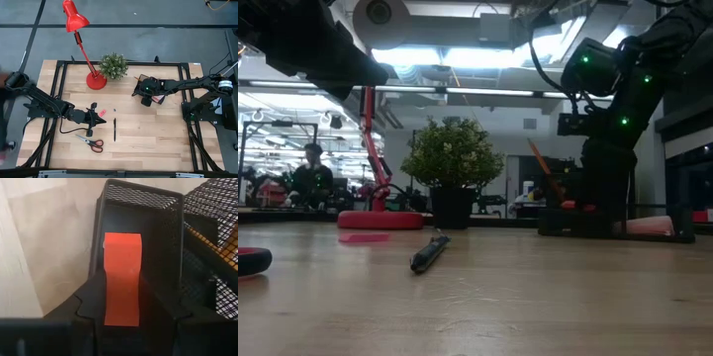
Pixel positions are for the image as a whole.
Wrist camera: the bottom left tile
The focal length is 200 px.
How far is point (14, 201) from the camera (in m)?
0.146
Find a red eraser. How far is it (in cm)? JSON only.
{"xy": [122, 279], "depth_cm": 9.7}
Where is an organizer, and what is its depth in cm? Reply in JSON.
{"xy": [152, 219], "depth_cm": 15.5}
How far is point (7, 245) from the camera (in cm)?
14.1
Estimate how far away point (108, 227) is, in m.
0.152
